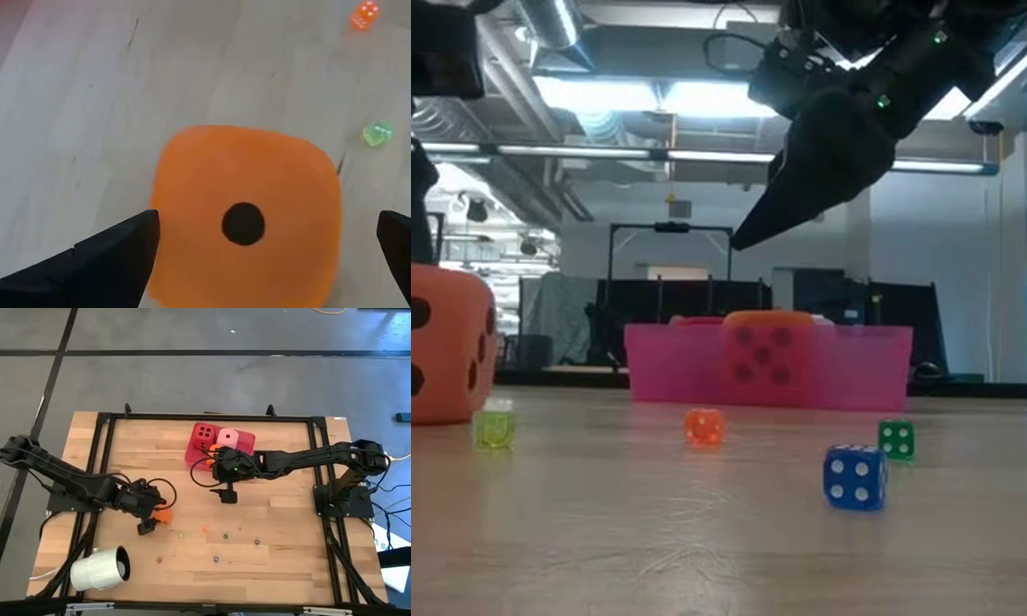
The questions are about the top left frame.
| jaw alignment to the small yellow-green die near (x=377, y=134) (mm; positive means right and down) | [+92, -5] |
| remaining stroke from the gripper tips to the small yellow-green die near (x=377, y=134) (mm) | 119 |
